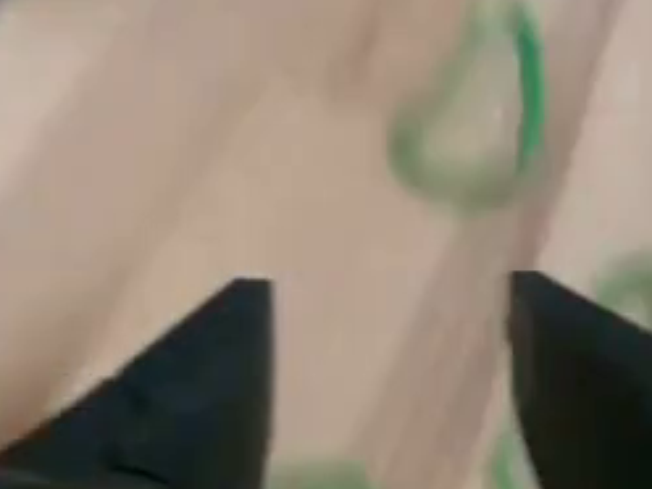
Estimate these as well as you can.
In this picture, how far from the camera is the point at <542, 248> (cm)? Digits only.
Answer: 23.1
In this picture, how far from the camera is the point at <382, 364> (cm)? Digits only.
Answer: 21.3
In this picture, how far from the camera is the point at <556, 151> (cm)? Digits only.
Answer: 24.8
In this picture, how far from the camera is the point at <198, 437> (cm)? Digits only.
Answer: 6.8
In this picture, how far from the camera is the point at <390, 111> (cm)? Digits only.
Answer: 25.0
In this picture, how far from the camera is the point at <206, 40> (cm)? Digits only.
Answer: 25.7
